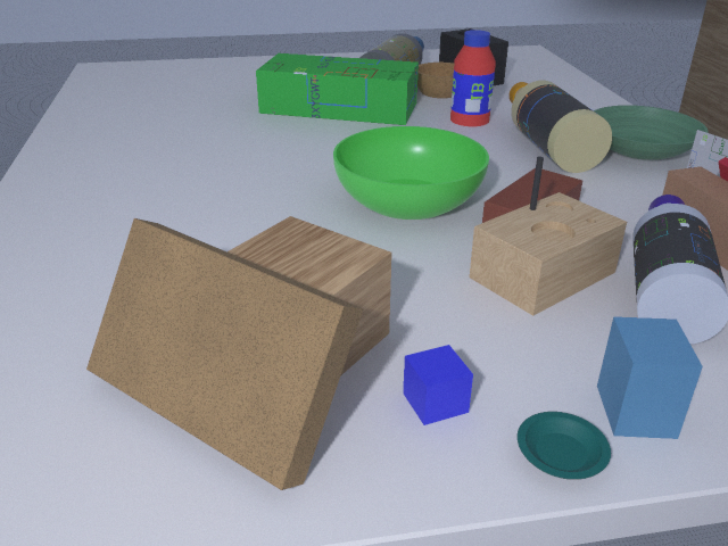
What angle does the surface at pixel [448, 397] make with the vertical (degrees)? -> 0
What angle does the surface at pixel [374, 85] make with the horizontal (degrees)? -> 90
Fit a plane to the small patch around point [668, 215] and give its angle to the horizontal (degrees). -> 19
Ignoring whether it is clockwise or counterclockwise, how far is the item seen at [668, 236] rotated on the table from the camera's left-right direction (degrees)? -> 73
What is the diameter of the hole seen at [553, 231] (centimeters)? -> 3
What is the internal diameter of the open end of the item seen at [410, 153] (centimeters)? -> 14
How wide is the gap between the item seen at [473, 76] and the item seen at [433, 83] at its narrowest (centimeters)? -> 5
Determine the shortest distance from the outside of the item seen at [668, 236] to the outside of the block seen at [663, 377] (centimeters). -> 5
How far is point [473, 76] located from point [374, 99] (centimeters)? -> 12
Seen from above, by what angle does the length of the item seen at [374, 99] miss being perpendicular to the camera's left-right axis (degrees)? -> 78
